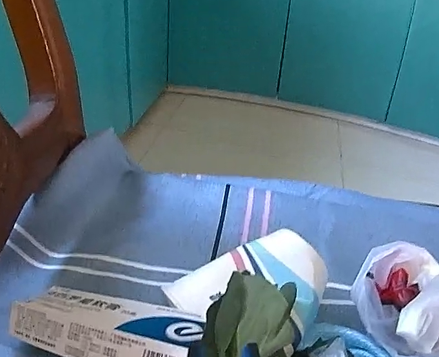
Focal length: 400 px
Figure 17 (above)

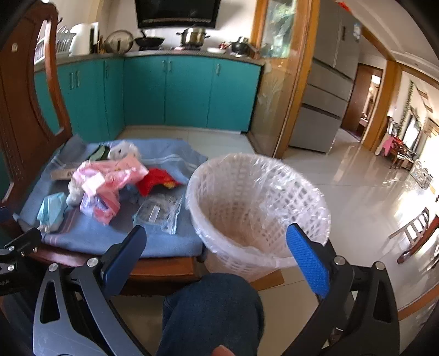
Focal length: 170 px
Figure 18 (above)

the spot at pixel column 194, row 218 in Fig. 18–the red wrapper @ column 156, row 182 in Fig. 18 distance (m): 0.12
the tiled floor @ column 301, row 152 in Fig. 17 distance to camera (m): 1.28
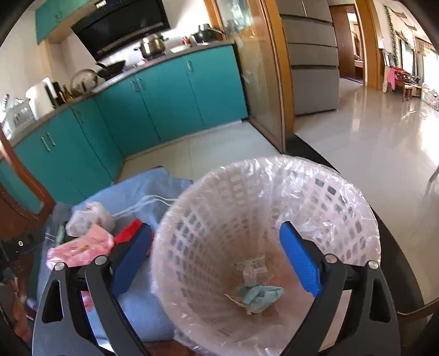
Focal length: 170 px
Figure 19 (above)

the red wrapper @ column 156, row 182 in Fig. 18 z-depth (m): 0.30
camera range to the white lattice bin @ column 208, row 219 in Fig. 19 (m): 0.27
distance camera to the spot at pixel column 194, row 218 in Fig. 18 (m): 0.24
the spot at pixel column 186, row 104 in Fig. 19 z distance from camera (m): 1.34
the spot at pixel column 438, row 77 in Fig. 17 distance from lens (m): 1.28
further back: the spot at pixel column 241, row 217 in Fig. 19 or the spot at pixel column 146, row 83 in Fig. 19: spot at pixel column 146, row 83 in Fig. 19
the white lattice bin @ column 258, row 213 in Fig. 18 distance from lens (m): 0.44
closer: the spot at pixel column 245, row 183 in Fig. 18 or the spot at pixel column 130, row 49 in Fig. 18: spot at pixel column 245, row 183 in Fig. 18
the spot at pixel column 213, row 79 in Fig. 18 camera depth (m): 1.34
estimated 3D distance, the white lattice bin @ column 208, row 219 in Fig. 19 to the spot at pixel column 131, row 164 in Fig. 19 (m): 1.43
